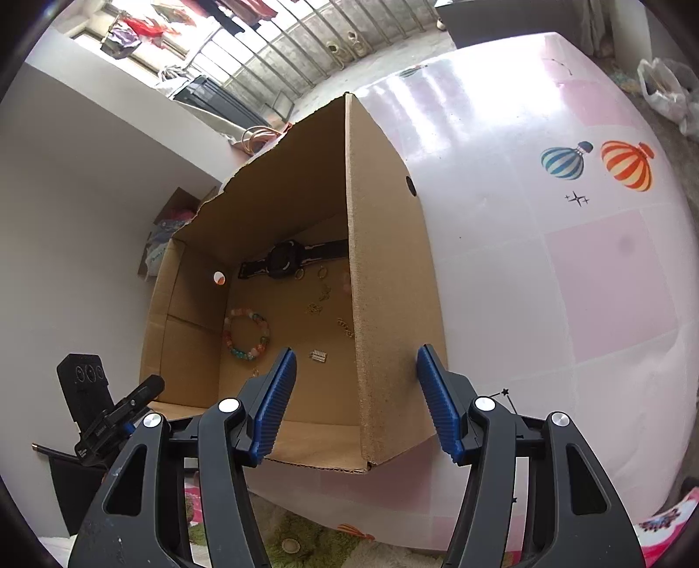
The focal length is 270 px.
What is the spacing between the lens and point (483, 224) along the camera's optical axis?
0.219 meters

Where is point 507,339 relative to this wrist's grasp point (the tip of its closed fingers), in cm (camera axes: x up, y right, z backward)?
(-0.3, 11.4, -5.0)

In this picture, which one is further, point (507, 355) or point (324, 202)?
point (324, 202)

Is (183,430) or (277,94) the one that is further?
(277,94)

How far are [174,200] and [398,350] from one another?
1404mm

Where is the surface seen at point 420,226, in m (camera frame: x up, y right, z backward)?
(0.051, 0.053, -0.216)

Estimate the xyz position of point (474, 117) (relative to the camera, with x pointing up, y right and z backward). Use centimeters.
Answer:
(20.9, 14.4, -25.9)

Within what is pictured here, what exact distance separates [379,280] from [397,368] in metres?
0.040

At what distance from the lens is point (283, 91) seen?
1.664 m

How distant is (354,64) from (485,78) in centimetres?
183.0

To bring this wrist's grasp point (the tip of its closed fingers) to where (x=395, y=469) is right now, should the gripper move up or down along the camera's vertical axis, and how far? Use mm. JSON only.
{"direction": "down", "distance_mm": 117}

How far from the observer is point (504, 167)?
0.221m

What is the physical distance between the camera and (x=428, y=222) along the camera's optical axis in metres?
0.252

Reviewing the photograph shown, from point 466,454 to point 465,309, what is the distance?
0.519ft

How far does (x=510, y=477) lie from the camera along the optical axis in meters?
0.046

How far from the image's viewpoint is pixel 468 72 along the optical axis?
28.8 cm

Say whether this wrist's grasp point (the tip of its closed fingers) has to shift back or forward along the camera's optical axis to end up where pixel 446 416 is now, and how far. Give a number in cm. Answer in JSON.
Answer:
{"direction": "back", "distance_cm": 5.0}

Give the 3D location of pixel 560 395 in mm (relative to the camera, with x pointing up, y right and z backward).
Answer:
(-78, 147, -142)

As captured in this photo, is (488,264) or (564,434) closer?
(564,434)

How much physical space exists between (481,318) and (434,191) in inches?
5.56

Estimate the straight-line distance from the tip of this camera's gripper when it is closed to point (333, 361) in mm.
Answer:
121

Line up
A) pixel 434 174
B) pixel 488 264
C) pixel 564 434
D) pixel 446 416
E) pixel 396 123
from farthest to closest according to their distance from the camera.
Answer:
pixel 396 123, pixel 434 174, pixel 488 264, pixel 446 416, pixel 564 434

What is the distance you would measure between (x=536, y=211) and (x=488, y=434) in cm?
20.9

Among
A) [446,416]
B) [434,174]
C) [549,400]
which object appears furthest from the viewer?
[434,174]

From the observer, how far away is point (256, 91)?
1.618 m

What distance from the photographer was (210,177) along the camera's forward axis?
1005mm

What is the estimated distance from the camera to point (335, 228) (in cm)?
28.9
